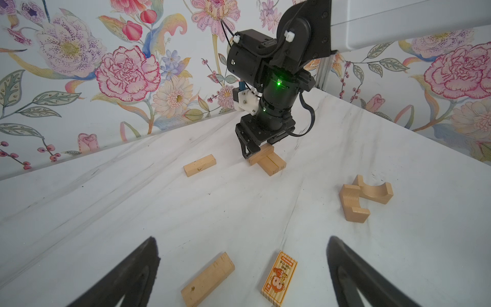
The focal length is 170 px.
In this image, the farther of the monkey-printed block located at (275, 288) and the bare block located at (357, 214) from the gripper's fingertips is the bare block.
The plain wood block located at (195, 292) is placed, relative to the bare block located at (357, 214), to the left in this shot.
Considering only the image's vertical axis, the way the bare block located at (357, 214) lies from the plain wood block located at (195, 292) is up.
